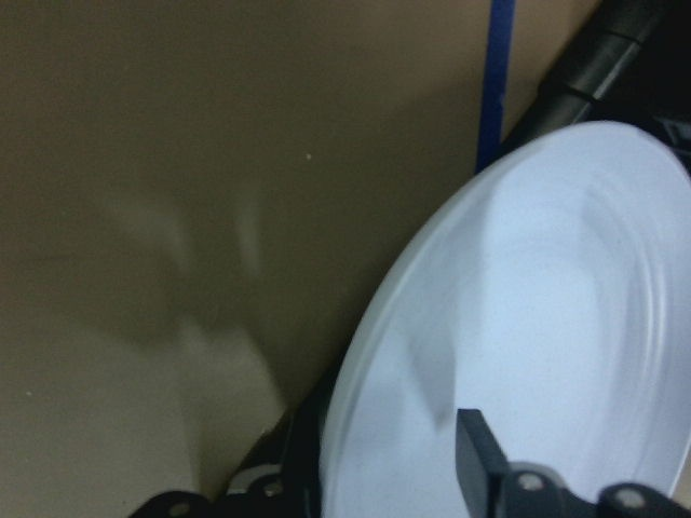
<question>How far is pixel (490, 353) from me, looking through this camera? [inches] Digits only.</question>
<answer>6.7</answer>
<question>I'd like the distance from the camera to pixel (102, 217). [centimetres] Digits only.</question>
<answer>13.5</answer>
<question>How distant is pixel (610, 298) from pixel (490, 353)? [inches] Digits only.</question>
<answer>2.3</answer>
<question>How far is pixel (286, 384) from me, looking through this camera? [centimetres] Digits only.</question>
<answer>18.3</answer>
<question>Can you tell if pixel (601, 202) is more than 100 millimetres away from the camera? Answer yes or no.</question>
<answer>Yes</answer>
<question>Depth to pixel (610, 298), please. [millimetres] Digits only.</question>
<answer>192</answer>
